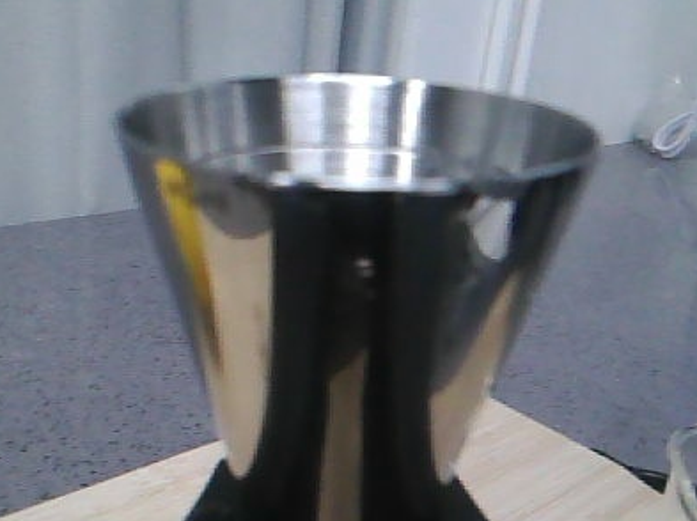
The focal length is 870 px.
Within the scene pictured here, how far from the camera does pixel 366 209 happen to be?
0.064 meters

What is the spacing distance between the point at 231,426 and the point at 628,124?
1138 mm

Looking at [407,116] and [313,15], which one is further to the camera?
[313,15]

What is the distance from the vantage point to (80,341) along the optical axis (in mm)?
438

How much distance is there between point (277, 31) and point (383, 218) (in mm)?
674

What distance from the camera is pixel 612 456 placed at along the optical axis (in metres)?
0.386

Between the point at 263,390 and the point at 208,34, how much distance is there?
634 mm

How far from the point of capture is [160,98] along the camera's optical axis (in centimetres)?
9.4

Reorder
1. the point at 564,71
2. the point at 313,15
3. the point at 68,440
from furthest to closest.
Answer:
the point at 564,71, the point at 313,15, the point at 68,440

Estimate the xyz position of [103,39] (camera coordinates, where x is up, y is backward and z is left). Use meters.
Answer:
(0.152, -0.604, 0.168)

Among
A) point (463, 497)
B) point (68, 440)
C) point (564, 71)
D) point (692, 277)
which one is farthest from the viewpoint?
point (564, 71)

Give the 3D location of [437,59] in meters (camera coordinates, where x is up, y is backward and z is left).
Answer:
(0.196, -0.856, -0.086)

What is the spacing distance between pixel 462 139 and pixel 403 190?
0.044 m

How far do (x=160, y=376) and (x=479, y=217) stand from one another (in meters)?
0.362

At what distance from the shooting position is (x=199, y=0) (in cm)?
66.1

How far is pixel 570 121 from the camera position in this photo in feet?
0.304

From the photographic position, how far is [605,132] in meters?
1.110

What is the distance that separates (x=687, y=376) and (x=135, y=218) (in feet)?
1.266

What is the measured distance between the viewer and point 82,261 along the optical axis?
0.545 meters

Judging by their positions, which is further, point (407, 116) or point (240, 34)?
point (240, 34)

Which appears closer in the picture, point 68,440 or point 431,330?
point 431,330

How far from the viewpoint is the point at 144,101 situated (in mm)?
91

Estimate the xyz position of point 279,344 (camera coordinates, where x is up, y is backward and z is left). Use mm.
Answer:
(-7, -72, 6)
